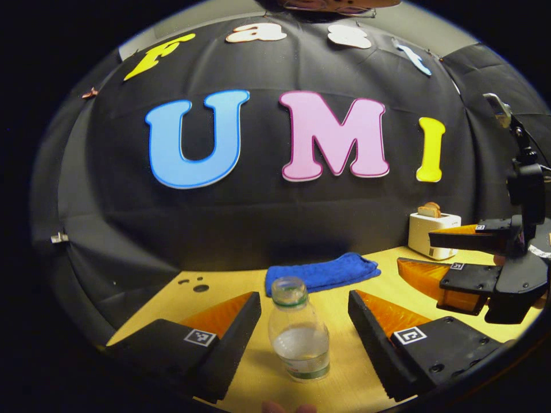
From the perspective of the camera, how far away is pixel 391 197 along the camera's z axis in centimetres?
55.6

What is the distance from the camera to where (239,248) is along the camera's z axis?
1.862 ft

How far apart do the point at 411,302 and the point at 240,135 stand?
64.3cm

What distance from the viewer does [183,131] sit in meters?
0.443

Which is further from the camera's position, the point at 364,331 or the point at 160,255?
the point at 160,255

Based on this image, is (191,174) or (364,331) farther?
(191,174)

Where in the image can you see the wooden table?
(344, 378)

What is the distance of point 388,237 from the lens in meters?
0.604

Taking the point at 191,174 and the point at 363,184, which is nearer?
the point at 191,174

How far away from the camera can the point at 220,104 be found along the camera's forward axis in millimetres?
437

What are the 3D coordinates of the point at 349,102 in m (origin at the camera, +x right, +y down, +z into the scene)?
(0.217, -0.378, 0.466)

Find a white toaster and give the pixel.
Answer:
(429, 232)

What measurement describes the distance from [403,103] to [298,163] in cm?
50.2

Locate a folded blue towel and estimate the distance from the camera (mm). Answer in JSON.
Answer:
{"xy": [321, 272], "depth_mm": 504}

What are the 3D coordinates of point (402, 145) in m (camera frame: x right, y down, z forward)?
(0.432, -0.247, 0.504)

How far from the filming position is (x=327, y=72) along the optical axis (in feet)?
1.451

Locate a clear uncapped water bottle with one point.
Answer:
(299, 339)

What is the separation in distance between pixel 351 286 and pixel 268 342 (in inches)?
11.10

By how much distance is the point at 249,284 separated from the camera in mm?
515

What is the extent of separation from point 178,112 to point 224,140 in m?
0.199

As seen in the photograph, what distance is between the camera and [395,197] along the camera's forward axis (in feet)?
1.826
